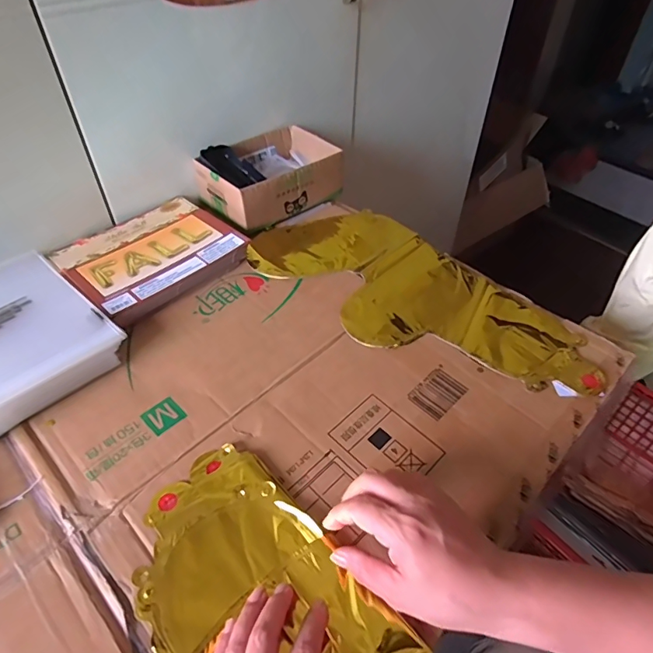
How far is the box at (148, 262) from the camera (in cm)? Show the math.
Opposite edges: (49, 258), (247, 238)
Actual size ≈ 26.1 cm
Size in the image = √((247 − 49)² + (258 − 238)²) = 199 px
Focal length ≈ 470 px
Distance = focal length × actual size / size in the image = 470 × 26.1 / 199 = 61.6 cm
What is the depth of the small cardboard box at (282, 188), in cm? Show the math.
Opposite edges: (204, 203), (341, 149)
Actual size ≈ 22.0 cm
Size in the image = √((341 − 204)² + (203 − 149)²) = 147 px
Distance = focal length × actual size / size in the image = 470 × 22.0 / 147 = 70.3 cm
